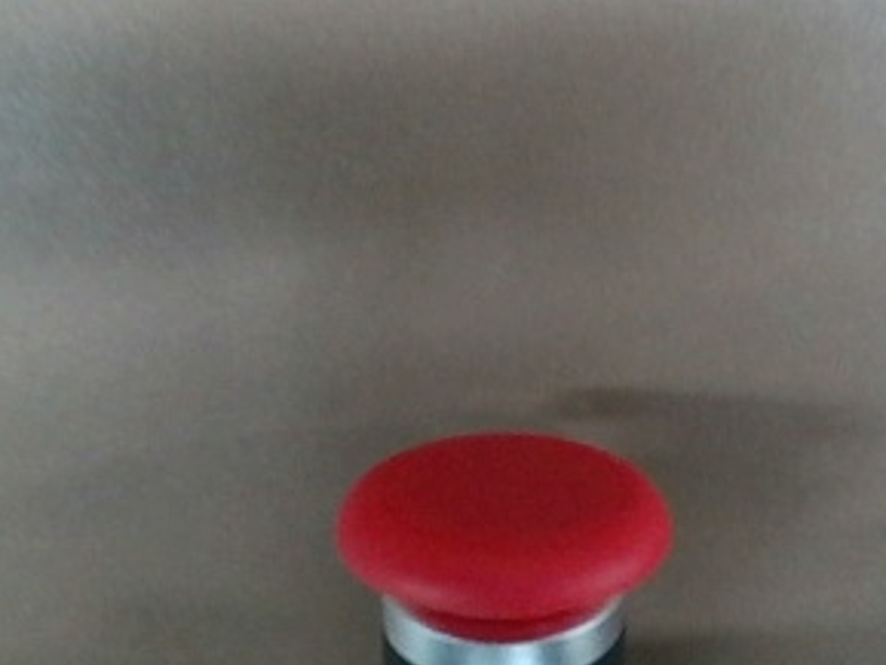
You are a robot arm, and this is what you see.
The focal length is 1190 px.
**Question:** Is the breadth of the red-capped button smaller than 4 inches?
**Answer:** yes

